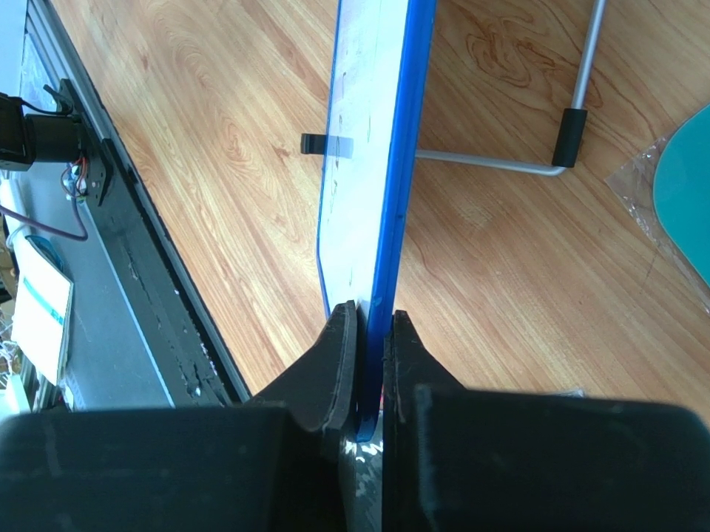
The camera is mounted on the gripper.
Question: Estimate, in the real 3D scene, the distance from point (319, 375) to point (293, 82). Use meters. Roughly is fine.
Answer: 0.31 m

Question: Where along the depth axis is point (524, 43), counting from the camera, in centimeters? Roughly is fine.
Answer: 23 cm

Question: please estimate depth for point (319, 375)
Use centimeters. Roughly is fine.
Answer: 9 cm

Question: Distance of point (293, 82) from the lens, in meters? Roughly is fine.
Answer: 0.36 m

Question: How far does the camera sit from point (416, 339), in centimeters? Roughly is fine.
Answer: 11 cm

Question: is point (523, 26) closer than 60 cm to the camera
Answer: Yes

